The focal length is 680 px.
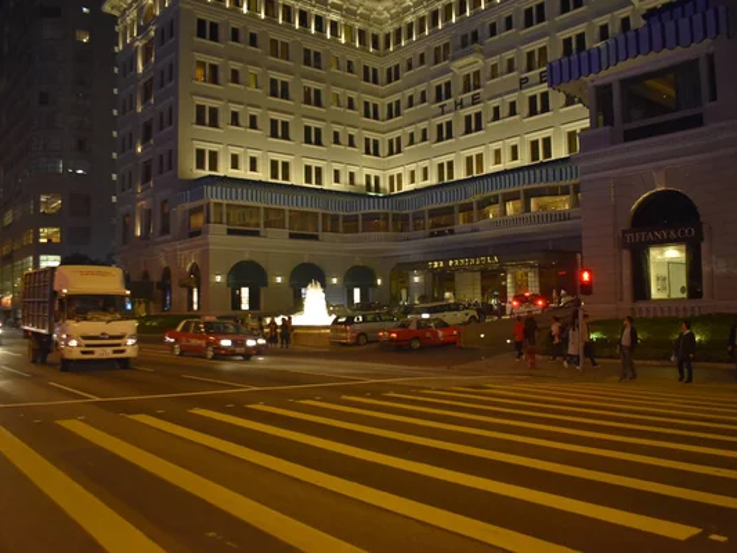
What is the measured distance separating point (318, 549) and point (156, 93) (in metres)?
61.5

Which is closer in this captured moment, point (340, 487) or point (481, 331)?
point (340, 487)

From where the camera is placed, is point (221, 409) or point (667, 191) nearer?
point (221, 409)

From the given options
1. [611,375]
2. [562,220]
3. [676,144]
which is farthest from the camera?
[562,220]

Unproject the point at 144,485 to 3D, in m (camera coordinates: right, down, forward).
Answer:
(-2.58, 2.41, 7.84)

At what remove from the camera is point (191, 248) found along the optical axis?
56.9 metres

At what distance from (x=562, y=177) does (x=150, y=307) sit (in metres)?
38.9

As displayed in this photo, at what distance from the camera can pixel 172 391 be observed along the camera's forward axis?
54.4ft

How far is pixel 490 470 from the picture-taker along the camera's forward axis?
8.26 m

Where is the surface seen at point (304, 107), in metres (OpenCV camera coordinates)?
(-6.09, -16.20, 65.27)

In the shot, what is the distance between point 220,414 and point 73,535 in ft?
22.4

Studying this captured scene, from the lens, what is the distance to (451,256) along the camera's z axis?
58.2 m

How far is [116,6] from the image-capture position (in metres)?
68.1

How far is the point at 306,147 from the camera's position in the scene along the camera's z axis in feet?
213

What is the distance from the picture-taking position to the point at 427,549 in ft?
18.6

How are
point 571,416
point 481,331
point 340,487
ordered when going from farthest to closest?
point 481,331
point 571,416
point 340,487

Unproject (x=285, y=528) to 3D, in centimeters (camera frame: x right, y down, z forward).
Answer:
(-76, 232, 626)

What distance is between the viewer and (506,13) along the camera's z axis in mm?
59244

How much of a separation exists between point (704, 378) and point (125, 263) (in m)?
59.7

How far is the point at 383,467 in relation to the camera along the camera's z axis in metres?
8.47

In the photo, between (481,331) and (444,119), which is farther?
(444,119)

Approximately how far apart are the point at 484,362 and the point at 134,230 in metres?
48.7

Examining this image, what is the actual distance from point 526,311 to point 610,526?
35.5 m
